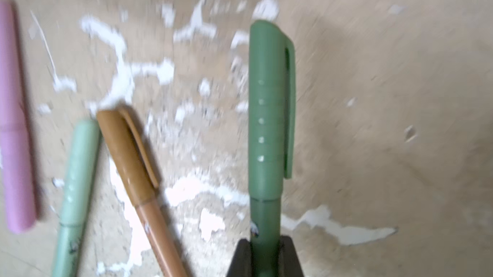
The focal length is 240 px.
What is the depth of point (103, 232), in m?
0.15
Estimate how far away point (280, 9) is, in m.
0.15
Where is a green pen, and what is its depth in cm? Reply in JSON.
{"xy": [273, 60], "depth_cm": 8.1}
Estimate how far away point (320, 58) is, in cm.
14.7
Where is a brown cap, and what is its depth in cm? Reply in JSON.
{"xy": [119, 131], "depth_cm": 14.2}
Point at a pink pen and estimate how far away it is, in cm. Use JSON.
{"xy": [14, 140], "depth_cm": 14.6}
